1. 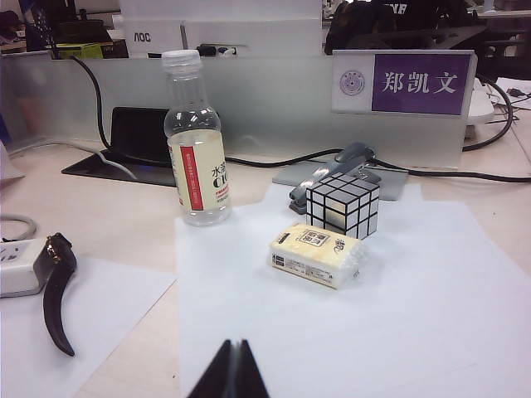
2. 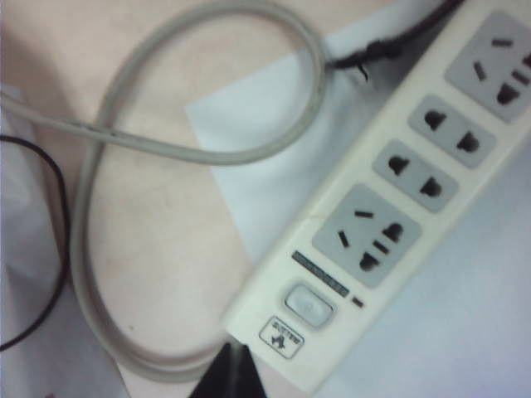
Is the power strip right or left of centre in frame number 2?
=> right
